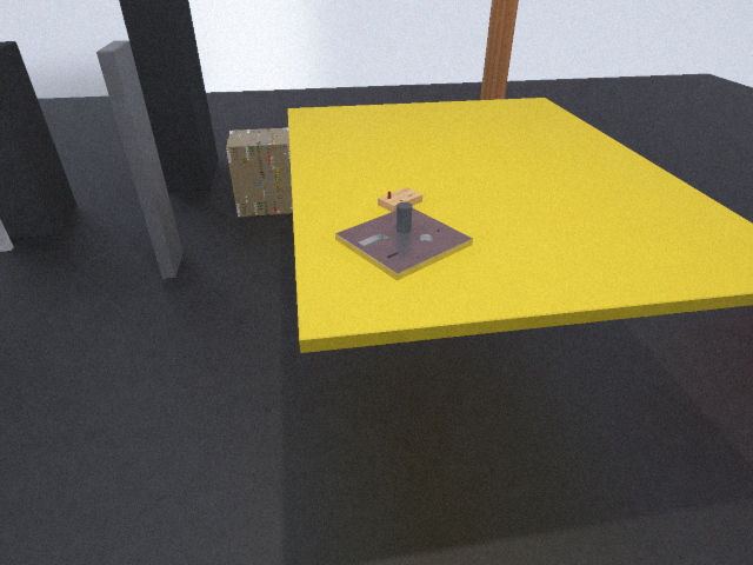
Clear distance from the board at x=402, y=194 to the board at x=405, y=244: 16 millimeters
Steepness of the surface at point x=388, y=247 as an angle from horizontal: 0 deg
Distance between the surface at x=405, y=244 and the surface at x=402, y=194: 222 millimeters
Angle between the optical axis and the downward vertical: 55 deg
